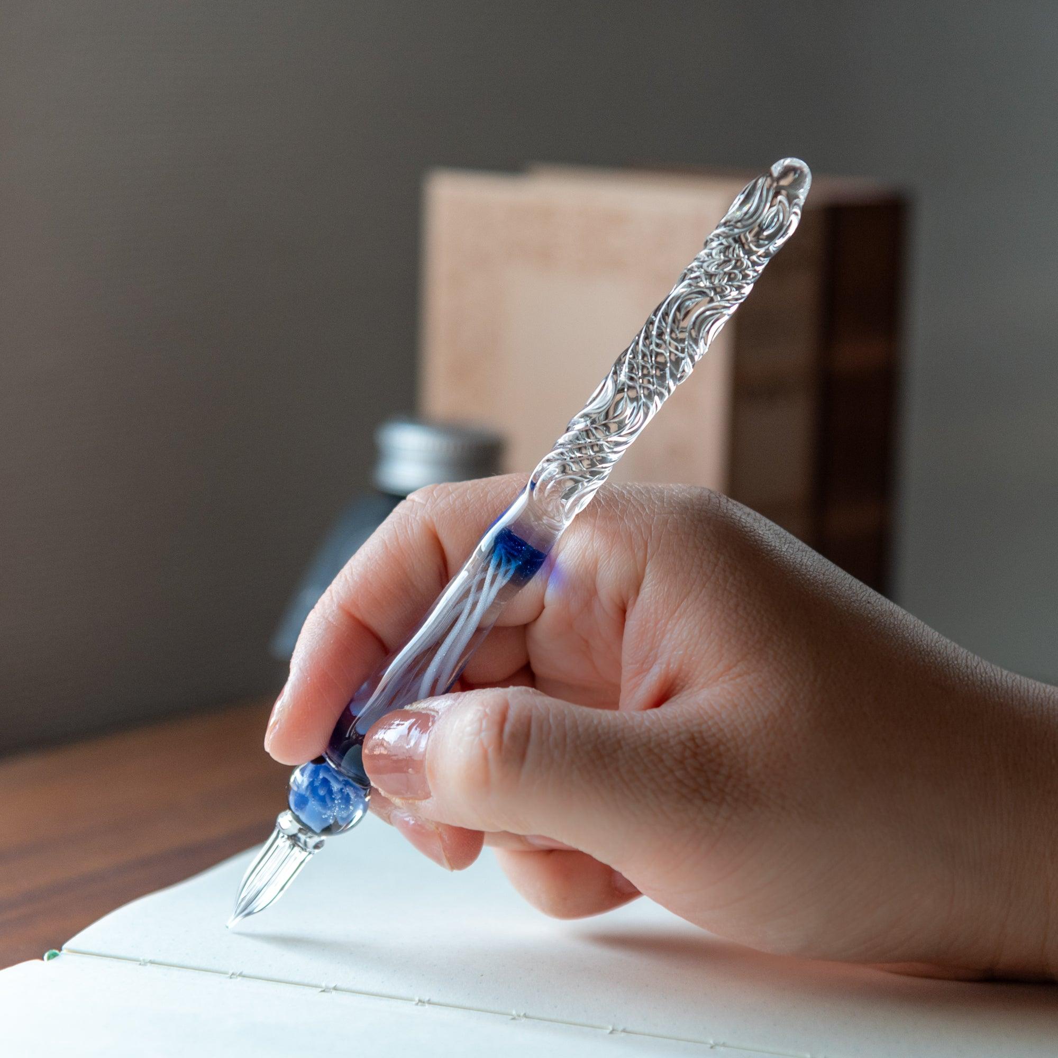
Operator: I want the one farther from the camera, the silver bottle cap or the glass dip pen.
Robot: The silver bottle cap, by depth.
Operator: What's the 3D distance the glass dip pen at x=535, y=522 to the ink bottle at x=391, y=483?
Robot: It's about 0.16 meters.
Operator: Can you estimate how long the ink bottle is?
Robot: I'd say 0.07 meters.
Operator: How far should the jaws open to grab the glass dip pen?
Robot: My estimate is 0.01 meters.
Operator: What's the physical length of the glass dip pen?
Robot: close to 0.16 meters
Operator: Along whichever side is longest, how long is the silver bottle cap?
Robot: My estimate is 0.03 meters.
